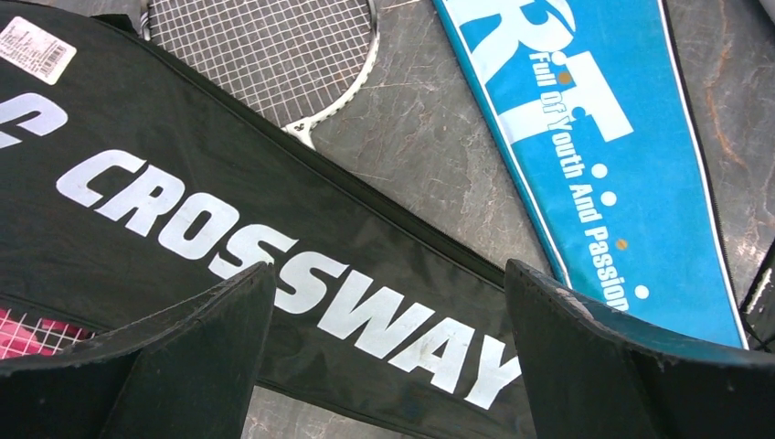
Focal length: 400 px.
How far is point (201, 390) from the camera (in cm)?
9.2
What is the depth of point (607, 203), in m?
0.320
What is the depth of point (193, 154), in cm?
29.8
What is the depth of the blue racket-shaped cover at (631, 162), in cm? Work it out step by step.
Real size ≈ 15.0 cm
Edge pixels: (519, 191), (700, 145)
Size in pixels = sqrt((700 - 519)^2 + (191 - 145)^2) = 187 px
Depth = focal length * real size / size in pixels = 400 * 15.0 / 187 = 32.1 cm
